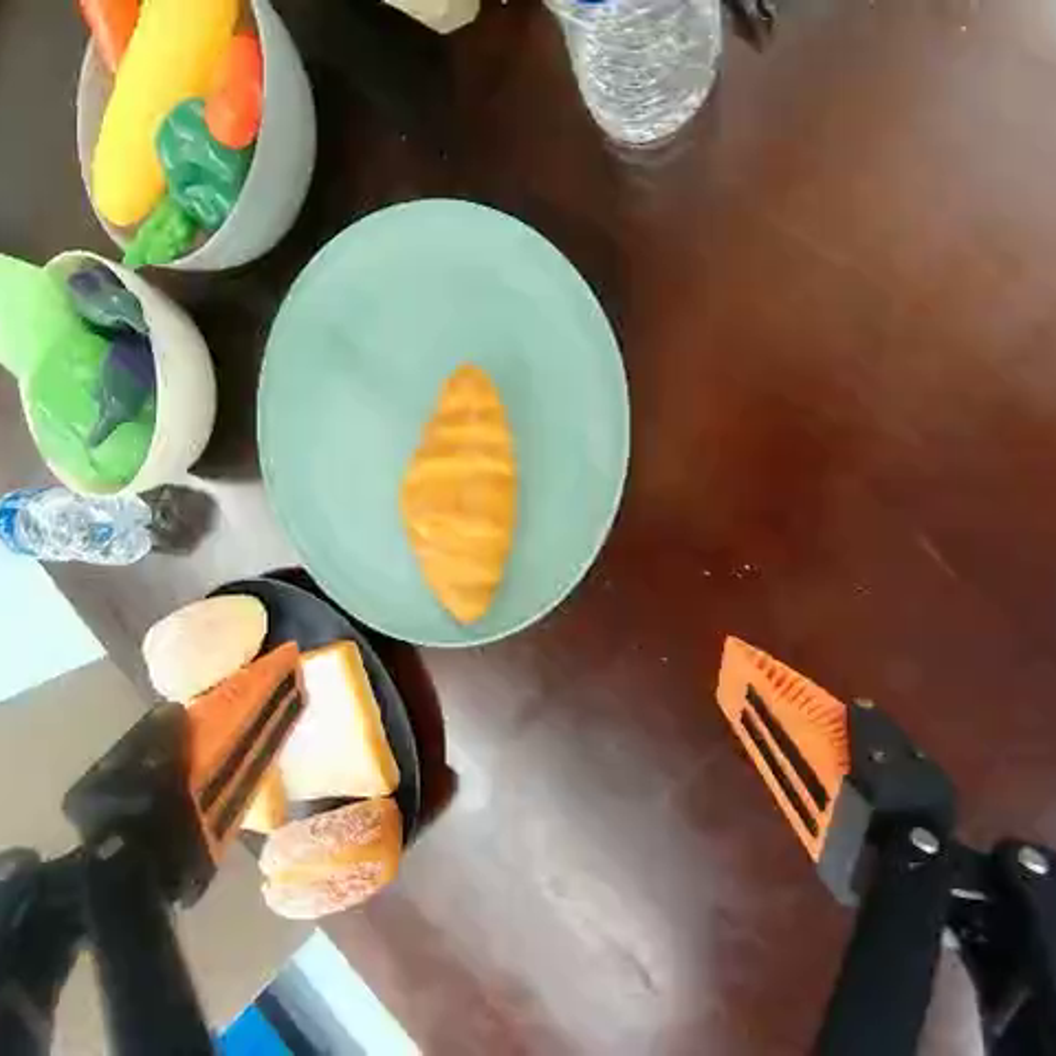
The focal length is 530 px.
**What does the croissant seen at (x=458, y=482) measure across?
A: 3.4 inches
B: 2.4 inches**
B

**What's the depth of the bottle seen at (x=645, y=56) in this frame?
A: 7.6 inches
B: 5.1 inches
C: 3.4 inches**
A

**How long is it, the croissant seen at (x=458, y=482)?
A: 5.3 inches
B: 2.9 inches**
A

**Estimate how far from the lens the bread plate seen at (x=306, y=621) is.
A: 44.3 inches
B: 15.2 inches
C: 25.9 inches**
B

